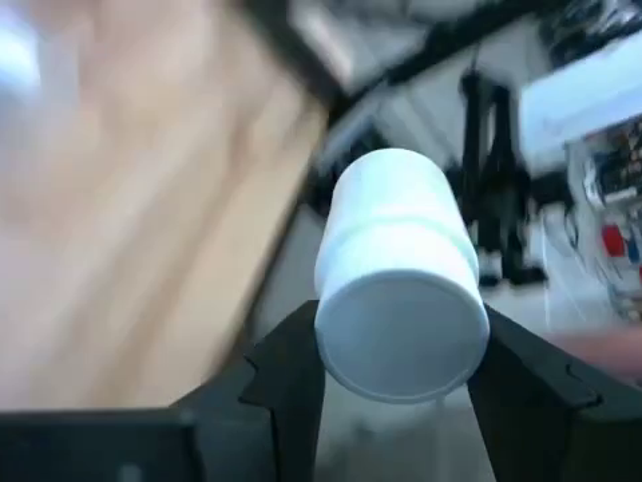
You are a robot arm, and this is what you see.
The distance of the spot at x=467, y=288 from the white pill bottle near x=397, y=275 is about 1.4 cm.
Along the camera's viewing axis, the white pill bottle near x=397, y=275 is 8.0 cm out.
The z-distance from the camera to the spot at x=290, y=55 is 79.2 cm.
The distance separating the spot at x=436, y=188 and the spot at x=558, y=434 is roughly 7.4 cm.
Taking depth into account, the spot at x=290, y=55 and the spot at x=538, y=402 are 81.5 cm apart.
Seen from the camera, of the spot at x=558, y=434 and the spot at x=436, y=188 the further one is the spot at x=436, y=188.
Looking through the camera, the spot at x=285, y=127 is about 73.3 cm away.
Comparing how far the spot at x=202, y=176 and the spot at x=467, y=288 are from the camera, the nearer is the spot at x=467, y=288.
